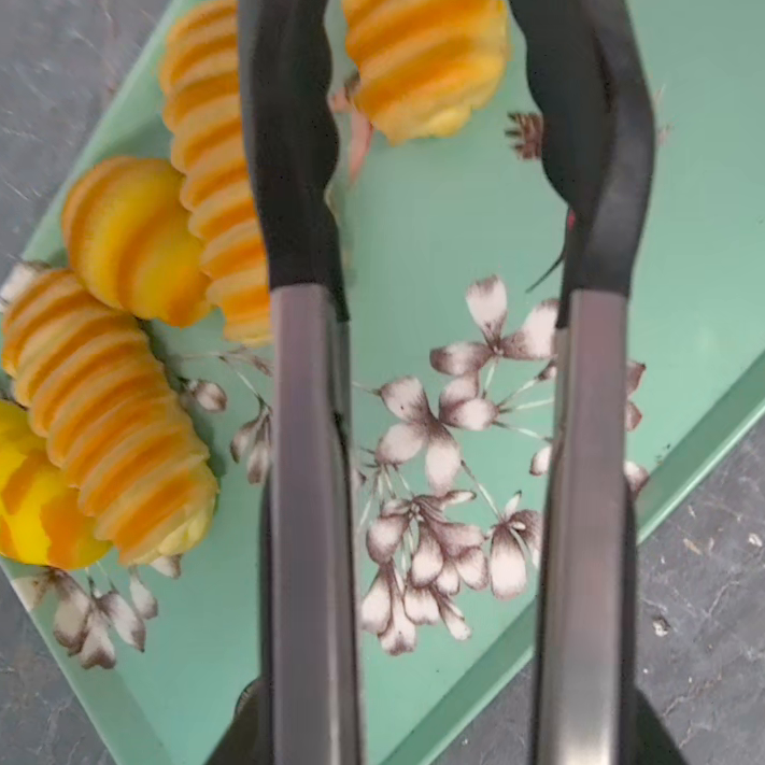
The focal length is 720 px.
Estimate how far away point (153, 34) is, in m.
0.38
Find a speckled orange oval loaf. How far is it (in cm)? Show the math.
Position in the image: (81, 365)
Edge pixels: (33, 279), (181, 553)
Size in the image = √((181 − 33)² + (553 − 279)²) = 311 px
Real size ≈ 14.6 cm
Depth = focal length × real size ÷ size in the image = 720 × 14.6 ÷ 311 = 33.8 cm
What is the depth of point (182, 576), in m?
0.35
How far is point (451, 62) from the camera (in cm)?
26.9
